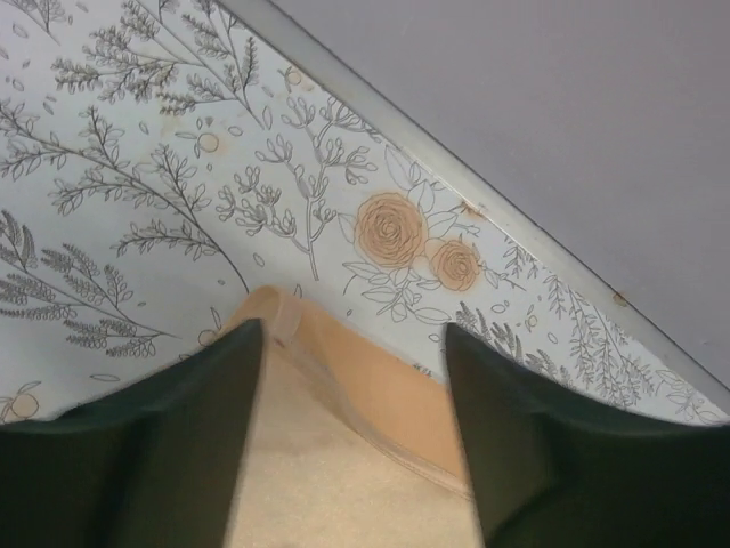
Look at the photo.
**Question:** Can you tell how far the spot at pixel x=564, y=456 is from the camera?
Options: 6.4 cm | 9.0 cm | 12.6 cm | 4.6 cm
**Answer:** 6.4 cm

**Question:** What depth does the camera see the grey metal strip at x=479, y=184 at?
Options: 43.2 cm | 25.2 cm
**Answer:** 25.2 cm

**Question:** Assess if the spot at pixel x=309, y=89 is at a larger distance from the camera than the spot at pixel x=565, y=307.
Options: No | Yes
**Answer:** No

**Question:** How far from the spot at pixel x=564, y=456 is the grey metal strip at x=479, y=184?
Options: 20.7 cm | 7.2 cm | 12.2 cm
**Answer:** 20.7 cm

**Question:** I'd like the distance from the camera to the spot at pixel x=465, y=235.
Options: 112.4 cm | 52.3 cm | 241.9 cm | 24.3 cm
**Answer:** 24.3 cm

